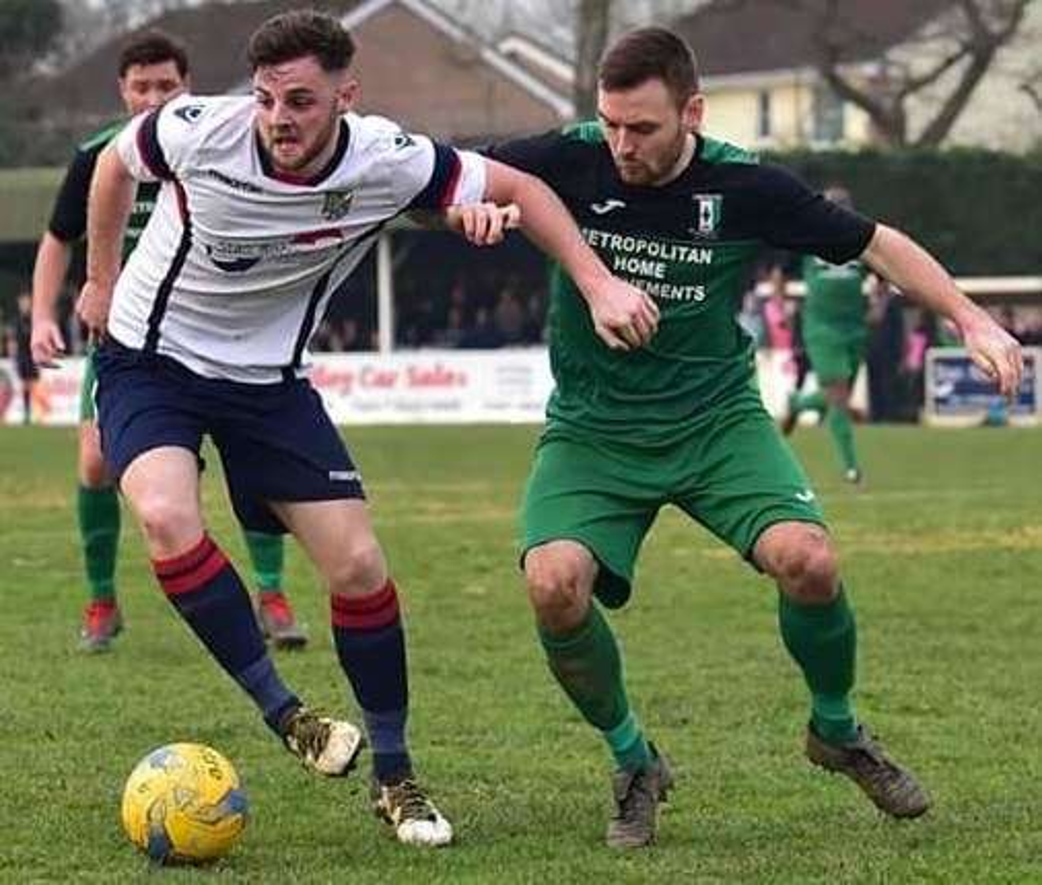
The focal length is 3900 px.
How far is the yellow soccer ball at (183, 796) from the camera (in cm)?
948.4
